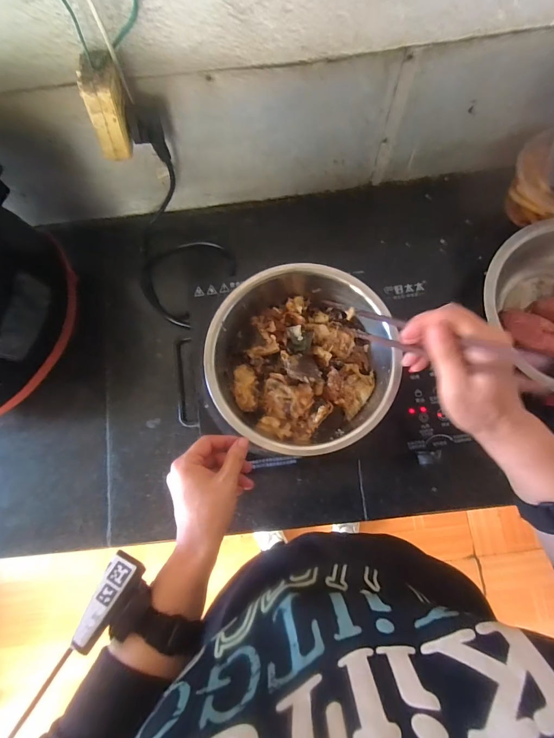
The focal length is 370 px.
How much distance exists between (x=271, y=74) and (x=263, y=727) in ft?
1.905

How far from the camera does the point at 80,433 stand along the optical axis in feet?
1.827

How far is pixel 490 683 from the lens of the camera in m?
0.185

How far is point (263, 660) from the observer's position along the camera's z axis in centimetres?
24.1

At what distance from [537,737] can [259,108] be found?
0.597 meters

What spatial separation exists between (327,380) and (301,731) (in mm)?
313

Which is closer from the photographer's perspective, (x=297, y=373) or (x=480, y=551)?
(x=297, y=373)

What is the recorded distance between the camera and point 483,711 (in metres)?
0.177

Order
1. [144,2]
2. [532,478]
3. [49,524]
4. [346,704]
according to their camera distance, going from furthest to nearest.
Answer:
[49,524], [144,2], [532,478], [346,704]

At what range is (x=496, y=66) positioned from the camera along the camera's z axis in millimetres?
444

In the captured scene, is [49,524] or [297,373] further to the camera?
[49,524]

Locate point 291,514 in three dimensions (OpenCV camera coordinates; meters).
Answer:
(0.021, 0.207, 0.525)

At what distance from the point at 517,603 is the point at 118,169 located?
58.18 inches

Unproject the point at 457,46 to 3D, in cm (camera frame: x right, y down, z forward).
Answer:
(20.6, -36.8, 42.0)

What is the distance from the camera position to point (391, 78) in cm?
44.7

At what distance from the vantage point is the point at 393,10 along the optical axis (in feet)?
1.236

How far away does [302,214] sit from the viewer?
62.1 cm

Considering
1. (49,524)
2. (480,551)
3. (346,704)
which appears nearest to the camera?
(346,704)

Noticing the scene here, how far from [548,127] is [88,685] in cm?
81.8

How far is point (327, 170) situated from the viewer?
1.896 ft

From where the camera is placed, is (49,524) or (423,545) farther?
(423,545)

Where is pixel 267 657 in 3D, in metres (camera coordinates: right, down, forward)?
(-0.006, 0.190, 0.242)

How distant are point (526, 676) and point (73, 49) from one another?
0.626 m
